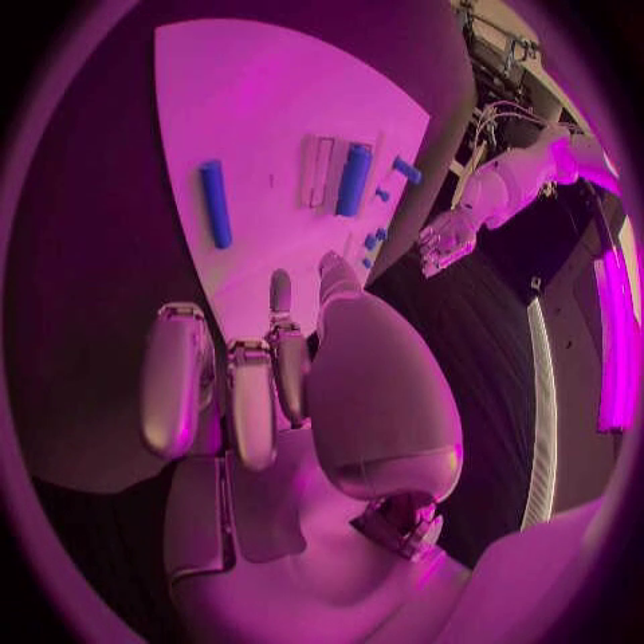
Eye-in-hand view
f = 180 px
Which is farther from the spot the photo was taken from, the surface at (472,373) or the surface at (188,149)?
Of the surface at (472,373) and the surface at (188,149), the more distant from the viewpoint is the surface at (472,373).

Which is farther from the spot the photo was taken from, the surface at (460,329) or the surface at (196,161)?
Of the surface at (460,329) and the surface at (196,161), the more distant from the viewpoint is the surface at (460,329).

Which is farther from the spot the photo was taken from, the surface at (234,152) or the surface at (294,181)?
Of the surface at (234,152) and the surface at (294,181), the more distant from the viewpoint is the surface at (294,181).

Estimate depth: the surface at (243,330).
In camera coordinates, the surface at (243,330) has a depth of 0.218 m.

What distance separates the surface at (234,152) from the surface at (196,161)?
The distance from the surface at (234,152) to the surface at (196,161) is 0.026 m.

